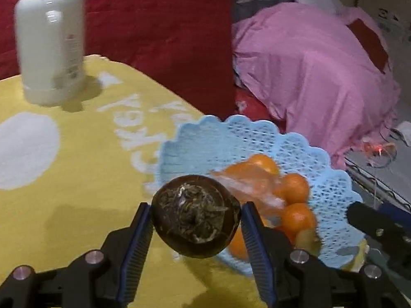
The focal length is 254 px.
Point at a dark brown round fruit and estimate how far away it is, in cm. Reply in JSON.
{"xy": [195, 216], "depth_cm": 10.9}
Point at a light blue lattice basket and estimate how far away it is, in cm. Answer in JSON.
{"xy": [302, 161], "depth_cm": 30.0}
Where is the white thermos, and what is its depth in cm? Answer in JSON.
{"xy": [51, 28], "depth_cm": 28.0}
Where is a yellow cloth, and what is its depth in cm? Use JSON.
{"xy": [6, 201], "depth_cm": 21.1}
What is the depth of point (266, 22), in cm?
134.4
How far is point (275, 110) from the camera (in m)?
1.161
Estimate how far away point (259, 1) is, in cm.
142.3
